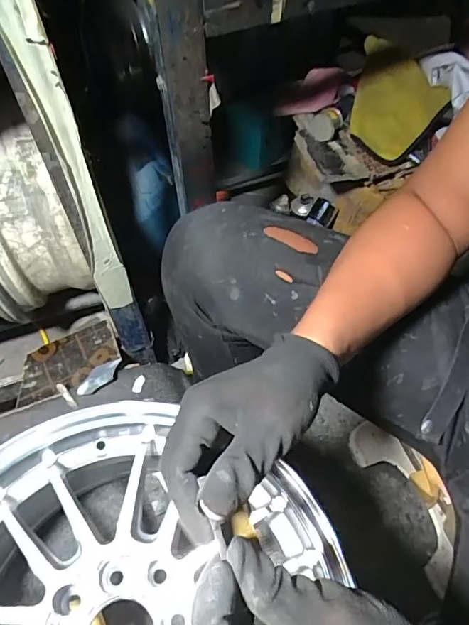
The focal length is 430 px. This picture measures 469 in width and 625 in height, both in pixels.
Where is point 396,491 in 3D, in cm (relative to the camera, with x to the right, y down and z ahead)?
(29.3, 32.2, 78.3)

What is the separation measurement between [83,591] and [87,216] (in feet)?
1.31

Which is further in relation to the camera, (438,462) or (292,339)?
(438,462)

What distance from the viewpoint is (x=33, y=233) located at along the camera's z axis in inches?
24.70

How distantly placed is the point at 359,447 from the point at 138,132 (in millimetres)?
807

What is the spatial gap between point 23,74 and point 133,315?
38.7cm

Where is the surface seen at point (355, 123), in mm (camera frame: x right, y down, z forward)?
(215, -335, 769)

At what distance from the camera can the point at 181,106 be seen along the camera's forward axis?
0.51 meters

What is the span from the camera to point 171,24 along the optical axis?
0.43 m

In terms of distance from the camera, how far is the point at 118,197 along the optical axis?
2.708 ft

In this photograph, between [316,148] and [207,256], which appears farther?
[316,148]

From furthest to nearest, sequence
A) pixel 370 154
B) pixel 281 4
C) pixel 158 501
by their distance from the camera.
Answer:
pixel 370 154
pixel 158 501
pixel 281 4

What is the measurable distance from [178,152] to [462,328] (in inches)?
15.49

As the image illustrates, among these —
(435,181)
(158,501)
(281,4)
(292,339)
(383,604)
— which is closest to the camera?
(383,604)

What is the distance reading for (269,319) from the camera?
0.42 metres

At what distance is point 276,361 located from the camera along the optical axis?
0.956 feet

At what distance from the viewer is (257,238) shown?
0.40 meters

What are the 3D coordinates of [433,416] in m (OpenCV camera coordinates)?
(0.211, 0.110, 0.459)

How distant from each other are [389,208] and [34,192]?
1.542 feet

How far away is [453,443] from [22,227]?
0.62 m

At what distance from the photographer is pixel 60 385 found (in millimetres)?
687

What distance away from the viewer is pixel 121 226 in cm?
80.4

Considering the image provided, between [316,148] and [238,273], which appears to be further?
[316,148]
